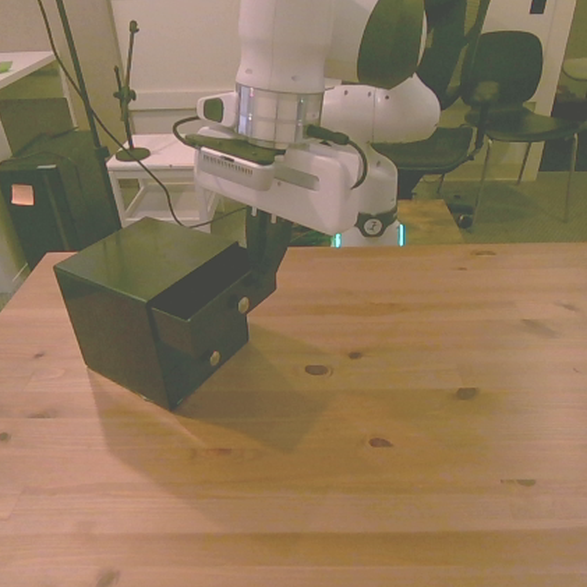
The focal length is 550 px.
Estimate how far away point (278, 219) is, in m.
0.573
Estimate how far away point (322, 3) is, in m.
0.472
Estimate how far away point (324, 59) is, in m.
0.507
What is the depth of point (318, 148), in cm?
52.4
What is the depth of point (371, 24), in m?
0.527
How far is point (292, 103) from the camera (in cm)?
49.9
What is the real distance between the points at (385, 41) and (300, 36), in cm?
10.0
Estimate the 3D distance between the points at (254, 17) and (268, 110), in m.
0.078
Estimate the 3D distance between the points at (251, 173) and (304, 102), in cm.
9.8
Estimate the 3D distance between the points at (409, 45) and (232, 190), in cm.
22.9
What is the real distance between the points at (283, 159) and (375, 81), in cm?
13.1
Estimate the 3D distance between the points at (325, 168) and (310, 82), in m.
0.078
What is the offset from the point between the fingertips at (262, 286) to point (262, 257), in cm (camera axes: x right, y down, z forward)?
0.2, -3.2, -2.9
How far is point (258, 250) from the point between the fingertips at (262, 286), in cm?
4.9
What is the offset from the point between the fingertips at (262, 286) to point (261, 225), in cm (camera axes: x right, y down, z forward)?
0.1, -6.6, -4.3
